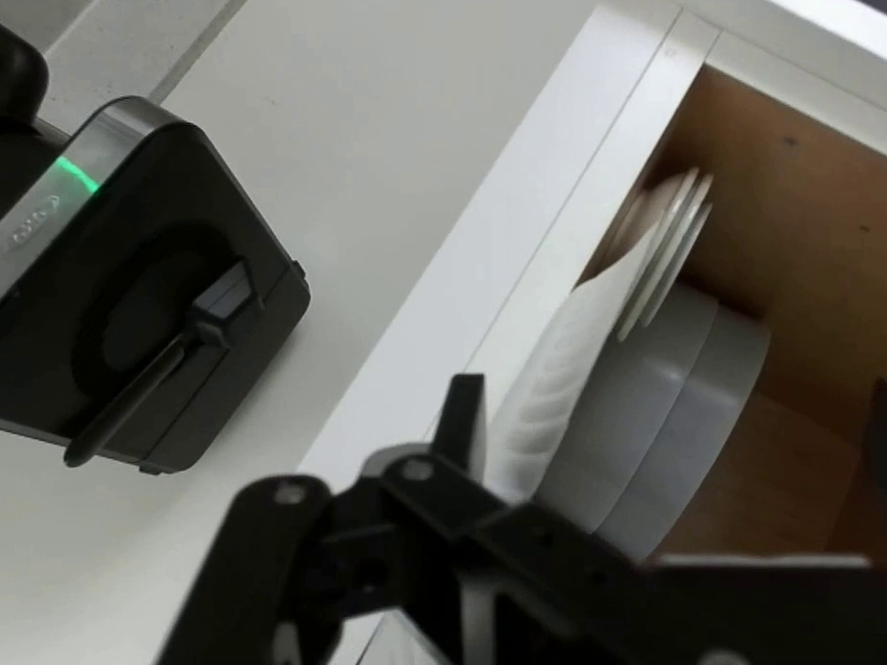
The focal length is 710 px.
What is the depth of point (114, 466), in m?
0.559
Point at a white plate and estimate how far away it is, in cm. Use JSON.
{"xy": [697, 211], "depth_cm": 32.3}
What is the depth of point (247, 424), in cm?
57.3
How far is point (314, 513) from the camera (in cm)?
10.2
